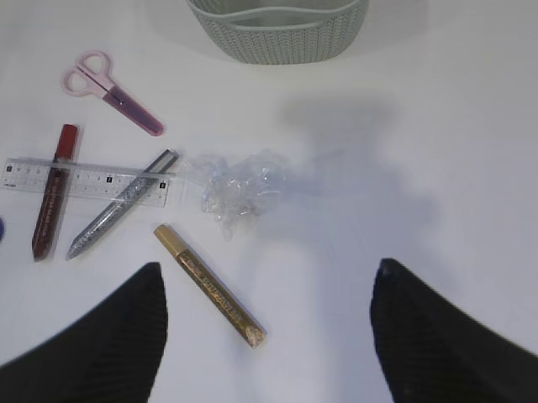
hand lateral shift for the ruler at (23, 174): left: 22.0 cm
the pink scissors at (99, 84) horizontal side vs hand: left
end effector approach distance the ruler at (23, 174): 26.0 cm
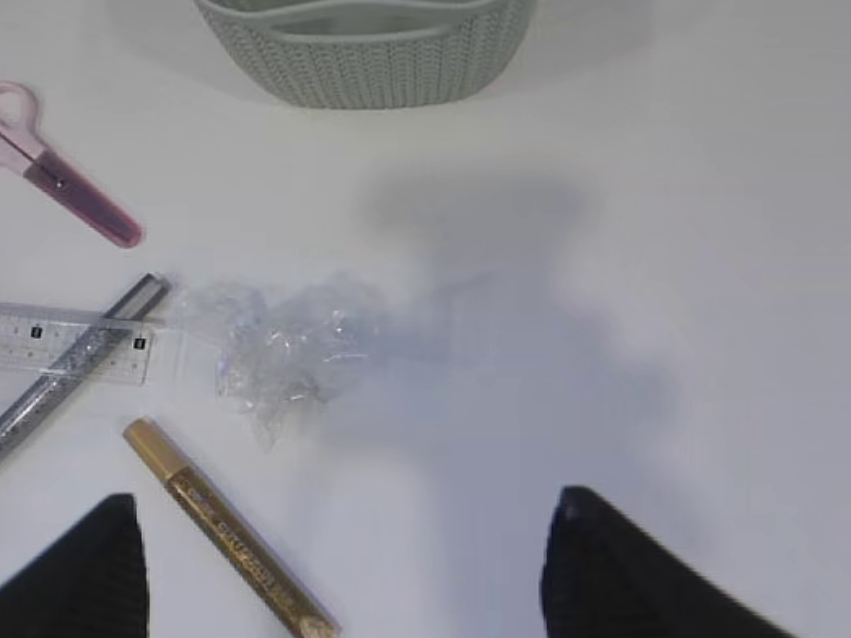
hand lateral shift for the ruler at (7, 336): left: 15.1 cm
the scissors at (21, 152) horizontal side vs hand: left
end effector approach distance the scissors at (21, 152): 31.8 cm
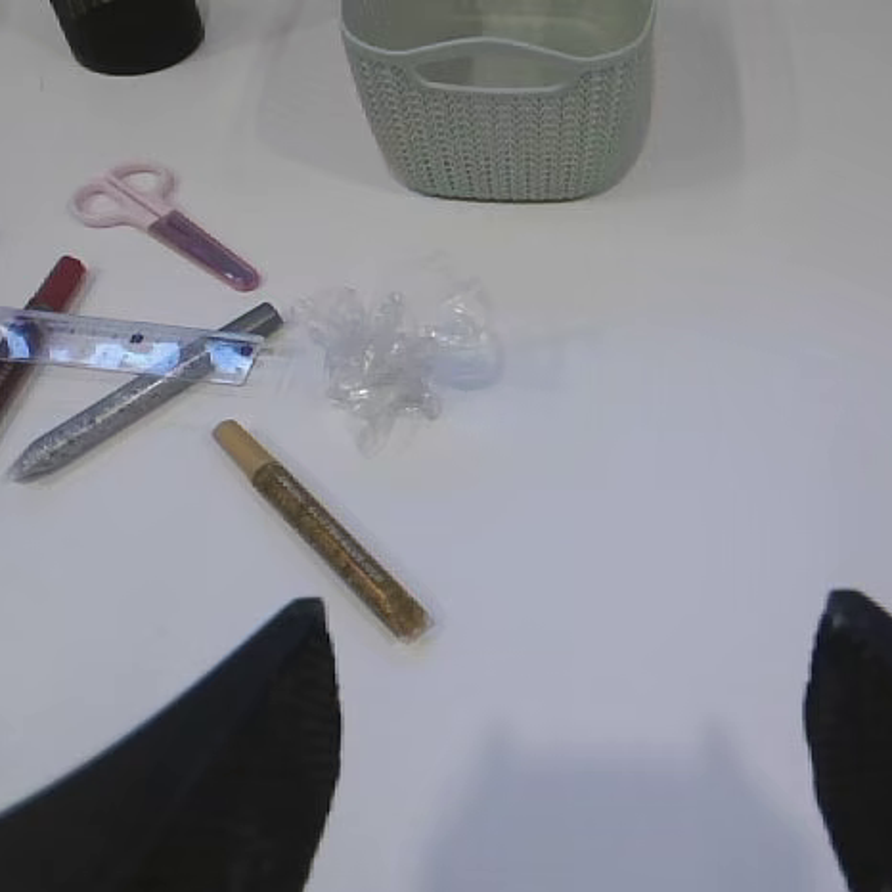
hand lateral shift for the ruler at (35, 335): left: 23.5 cm
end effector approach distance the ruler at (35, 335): 31.3 cm
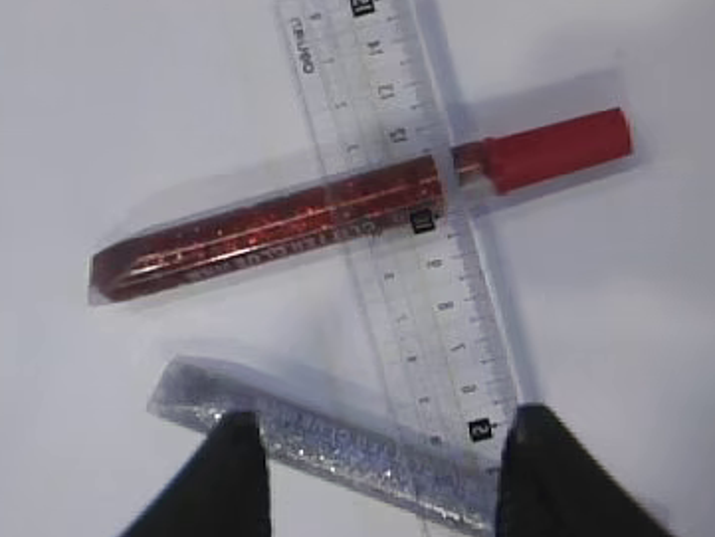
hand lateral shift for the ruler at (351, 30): left: 0.4 cm
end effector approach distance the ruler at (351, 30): 11.8 cm
